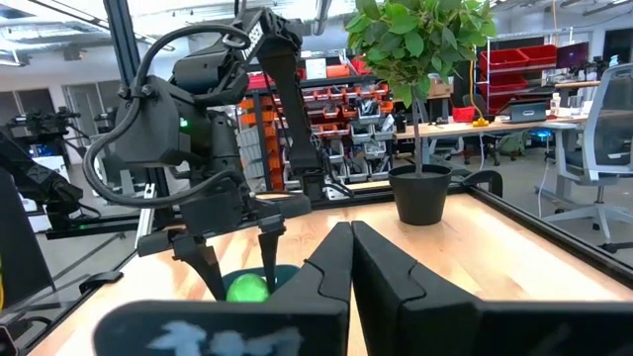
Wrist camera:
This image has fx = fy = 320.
Q: How far does pixel (56, 269) lie from the point of view of this shot?
A: 7.5 feet
Q: Which is more close to camera, pixel (88, 258) or pixel (529, 145)?
A: pixel (88, 258)
Q: Is the camera closer to pixel (275, 126) than to pixel (116, 301)?
A: no
Q: Camera-to-pixel (131, 202) range?
A: 0.9 feet
Q: Depth to pixel (615, 294), please.
A: 1.2 feet
Q: I'm wondering how far pixel (116, 301) is from pixel (131, 202).
A: 0.9 feet
